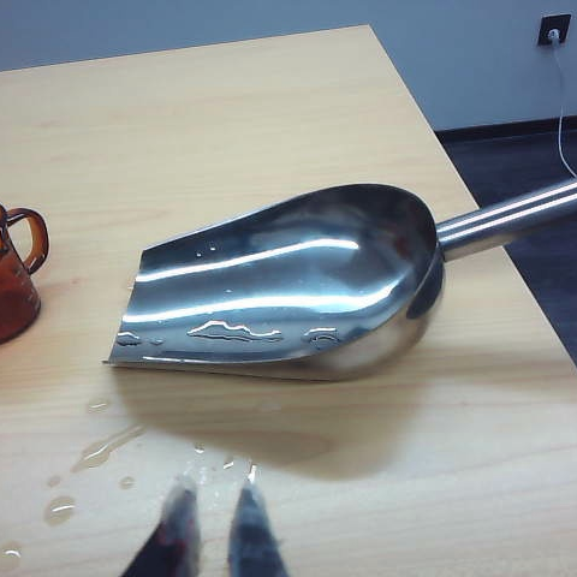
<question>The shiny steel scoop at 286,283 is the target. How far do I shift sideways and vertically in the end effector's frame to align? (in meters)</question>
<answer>right by 0.014, down by 0.067</answer>
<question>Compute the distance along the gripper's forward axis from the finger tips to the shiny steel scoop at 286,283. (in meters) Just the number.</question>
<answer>0.184</answer>
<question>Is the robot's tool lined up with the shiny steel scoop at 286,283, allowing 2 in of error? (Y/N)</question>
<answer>N</answer>
